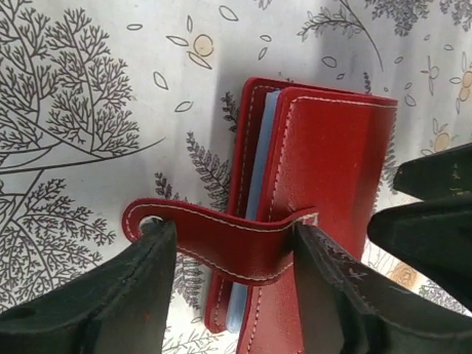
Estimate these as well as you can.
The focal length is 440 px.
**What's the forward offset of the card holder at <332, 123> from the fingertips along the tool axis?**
0.030 m ahead.

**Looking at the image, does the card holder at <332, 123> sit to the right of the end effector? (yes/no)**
yes

